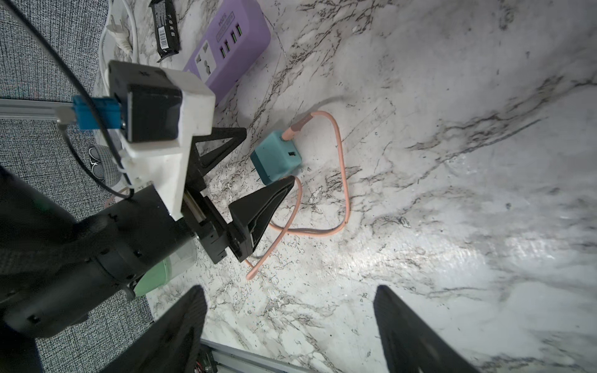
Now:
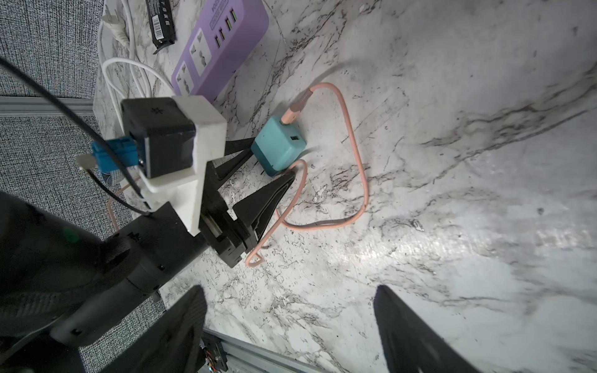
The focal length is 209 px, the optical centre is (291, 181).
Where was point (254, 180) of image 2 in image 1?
[252, 183]
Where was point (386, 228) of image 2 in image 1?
[376, 226]
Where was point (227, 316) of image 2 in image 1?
[219, 322]
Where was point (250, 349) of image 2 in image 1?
[242, 356]
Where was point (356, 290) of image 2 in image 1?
[349, 288]
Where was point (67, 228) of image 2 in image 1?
moved
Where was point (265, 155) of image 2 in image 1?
moved
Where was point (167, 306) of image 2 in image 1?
[155, 316]
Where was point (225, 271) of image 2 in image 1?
[219, 276]
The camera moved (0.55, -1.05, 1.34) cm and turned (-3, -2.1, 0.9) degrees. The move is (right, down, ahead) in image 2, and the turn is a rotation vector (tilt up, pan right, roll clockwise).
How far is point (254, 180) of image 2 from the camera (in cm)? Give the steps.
In image 1: (252, 183)
Lens distortion: small
Corrected for the turn = (252, 183) rotated by (3, 2.1, -0.9) degrees = (260, 173)
Disparity in y = 173 - 180 = -7 px, too small to triangulate
Depth by eye ≈ 27.5 cm
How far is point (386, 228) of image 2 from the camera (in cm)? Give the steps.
In image 1: (376, 226)
Lens distortion: small
Corrected for the turn = (376, 226) rotated by (3, 2.1, -0.9) degrees = (385, 214)
Disparity in y = 214 - 228 = -14 px
Pixels from centre = 214 - 181 = 33 px
Depth = (focal length · move down - pixels from centre · move ahead) / disparity = (209 · (-1.05) - 33 · 1.34) / (-14) = (-219.45 - 44.22) / (-14) = -263.67 / (-14) = 18.8 cm
